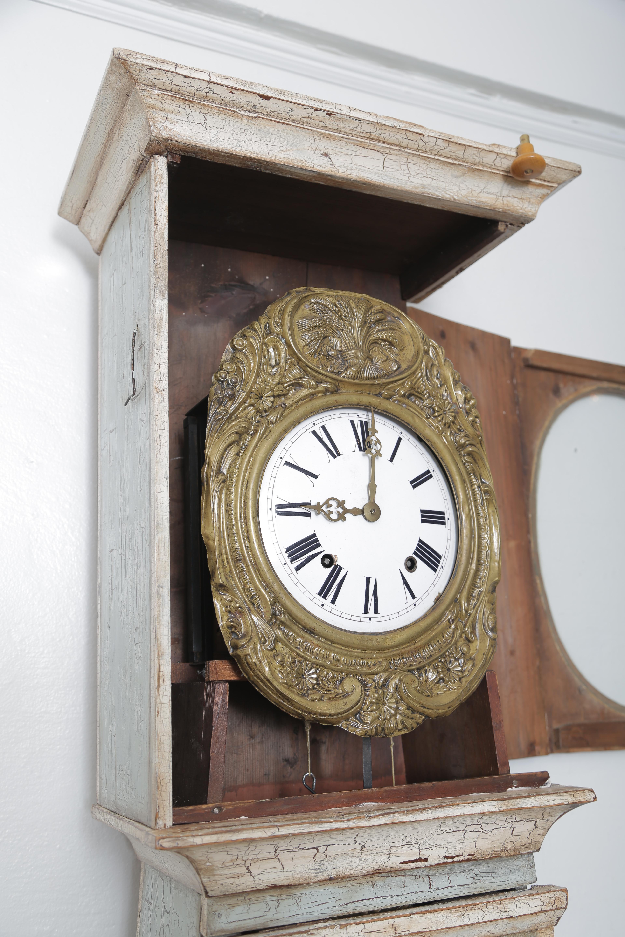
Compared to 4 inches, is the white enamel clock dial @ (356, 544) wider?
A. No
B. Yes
B
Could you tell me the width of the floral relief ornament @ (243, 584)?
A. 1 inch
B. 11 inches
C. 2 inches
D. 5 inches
B
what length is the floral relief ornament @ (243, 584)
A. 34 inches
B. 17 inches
B
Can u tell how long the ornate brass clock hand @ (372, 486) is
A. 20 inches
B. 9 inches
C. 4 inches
C
